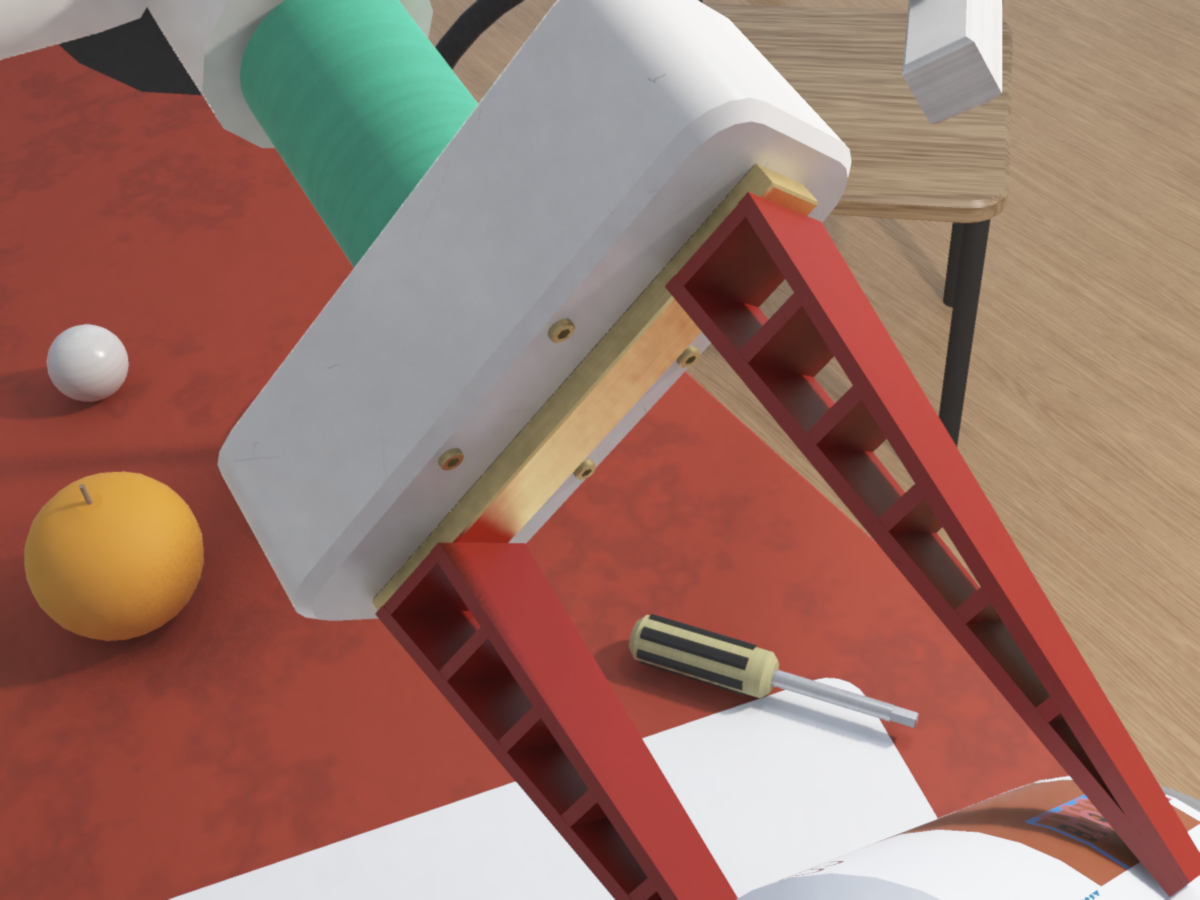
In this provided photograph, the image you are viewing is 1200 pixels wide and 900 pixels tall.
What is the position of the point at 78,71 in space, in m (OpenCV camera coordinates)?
(-0.366, -0.266, 0.991)

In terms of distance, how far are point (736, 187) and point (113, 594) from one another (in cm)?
41.9

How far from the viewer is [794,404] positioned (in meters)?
0.239

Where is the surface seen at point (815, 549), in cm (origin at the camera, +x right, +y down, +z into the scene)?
(9.7, 4.5, 63.3)

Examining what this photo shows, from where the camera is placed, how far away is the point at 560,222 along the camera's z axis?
0.243 m

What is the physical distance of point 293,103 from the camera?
297 mm

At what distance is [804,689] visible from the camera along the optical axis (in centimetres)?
56.5

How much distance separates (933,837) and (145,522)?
0.459m

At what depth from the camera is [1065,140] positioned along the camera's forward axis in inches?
93.65

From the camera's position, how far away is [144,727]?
592 millimetres

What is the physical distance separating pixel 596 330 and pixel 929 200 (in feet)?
4.400

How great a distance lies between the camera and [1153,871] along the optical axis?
20.1 cm

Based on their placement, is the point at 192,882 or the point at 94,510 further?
the point at 94,510

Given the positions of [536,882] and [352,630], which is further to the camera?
[352,630]

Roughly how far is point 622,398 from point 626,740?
0.065 meters

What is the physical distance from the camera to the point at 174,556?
0.597 m

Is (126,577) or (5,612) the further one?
(5,612)
